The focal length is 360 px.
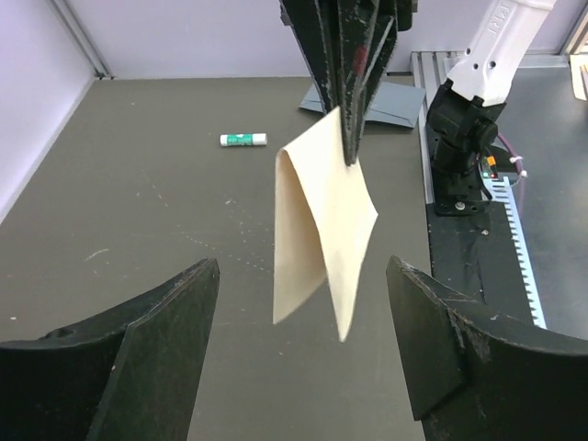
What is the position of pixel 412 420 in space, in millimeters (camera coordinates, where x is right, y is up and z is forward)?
(127, -222, 396)

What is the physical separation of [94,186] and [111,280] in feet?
0.663

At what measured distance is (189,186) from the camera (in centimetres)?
61.1

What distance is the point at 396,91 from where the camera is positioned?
69.4 cm

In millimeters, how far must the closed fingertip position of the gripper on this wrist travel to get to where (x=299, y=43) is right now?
107

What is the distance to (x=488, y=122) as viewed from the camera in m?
0.454

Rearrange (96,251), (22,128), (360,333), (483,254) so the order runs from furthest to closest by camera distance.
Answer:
(22,128), (96,251), (483,254), (360,333)

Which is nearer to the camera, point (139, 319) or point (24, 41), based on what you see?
point (139, 319)

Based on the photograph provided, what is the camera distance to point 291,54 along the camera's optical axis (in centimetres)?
77.8

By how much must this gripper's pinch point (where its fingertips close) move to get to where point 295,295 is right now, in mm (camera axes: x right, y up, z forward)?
(-2, -15, 14)

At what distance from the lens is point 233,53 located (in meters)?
0.791

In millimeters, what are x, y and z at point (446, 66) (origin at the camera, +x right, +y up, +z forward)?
(299, 313, 722)

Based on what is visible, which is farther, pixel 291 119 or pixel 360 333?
pixel 291 119

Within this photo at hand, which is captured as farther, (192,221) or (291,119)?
(291,119)

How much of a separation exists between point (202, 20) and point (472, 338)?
83.0cm

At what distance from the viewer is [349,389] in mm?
419

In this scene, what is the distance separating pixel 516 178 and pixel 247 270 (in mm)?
437

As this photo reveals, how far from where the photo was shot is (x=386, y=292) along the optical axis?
479mm

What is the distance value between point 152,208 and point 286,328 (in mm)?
306

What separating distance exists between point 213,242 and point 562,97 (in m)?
0.662

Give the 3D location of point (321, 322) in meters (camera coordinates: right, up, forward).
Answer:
(0.029, -0.131, 0.465)

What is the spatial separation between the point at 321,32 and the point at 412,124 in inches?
20.36

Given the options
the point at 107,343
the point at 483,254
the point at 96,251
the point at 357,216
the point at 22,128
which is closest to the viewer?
the point at 107,343

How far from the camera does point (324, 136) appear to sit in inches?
6.48

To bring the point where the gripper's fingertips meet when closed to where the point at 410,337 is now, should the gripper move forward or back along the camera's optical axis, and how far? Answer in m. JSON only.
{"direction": "back", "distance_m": 0.034}

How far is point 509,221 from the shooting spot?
20.24 inches

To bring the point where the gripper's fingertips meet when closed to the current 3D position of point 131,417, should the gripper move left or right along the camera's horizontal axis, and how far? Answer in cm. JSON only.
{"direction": "left", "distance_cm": 3.7}
